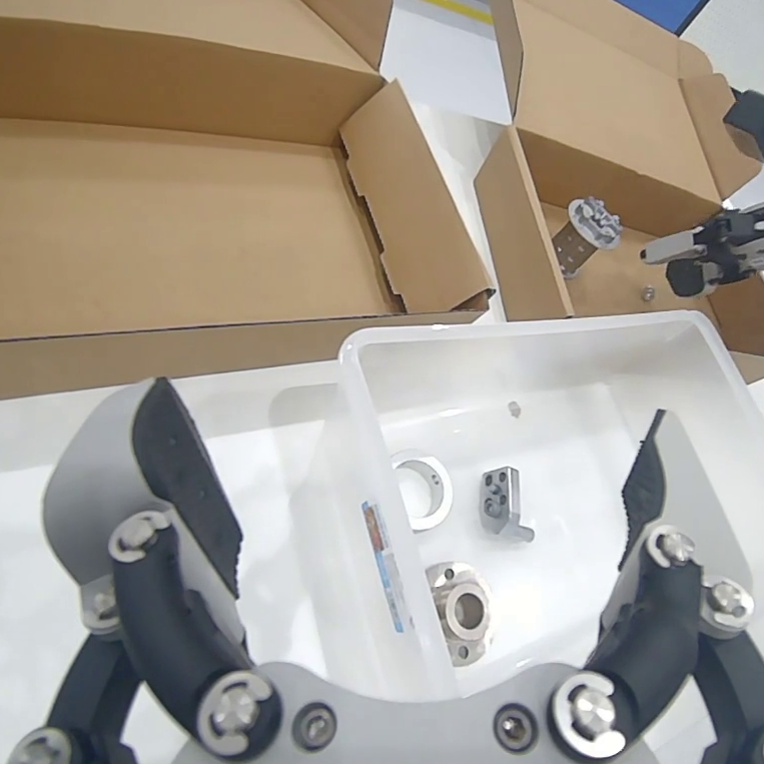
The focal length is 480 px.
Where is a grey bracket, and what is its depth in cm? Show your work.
Location: (504, 503)
Opposite edges: (492, 470), (510, 540)
Size in the image = √((510 − 492)² + (540 − 470)²) = 72 px
Physical size ≈ 4.7 cm
Depth = focal length × physical size / size in the image = 480 × 4.7 / 72 = 31.3 cm
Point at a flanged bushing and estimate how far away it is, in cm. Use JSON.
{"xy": [461, 614], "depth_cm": 27.5}
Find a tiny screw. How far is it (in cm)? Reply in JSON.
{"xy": [514, 408], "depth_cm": 36.7}
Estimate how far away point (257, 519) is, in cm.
26.7
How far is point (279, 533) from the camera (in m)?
0.269
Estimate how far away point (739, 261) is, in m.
0.401
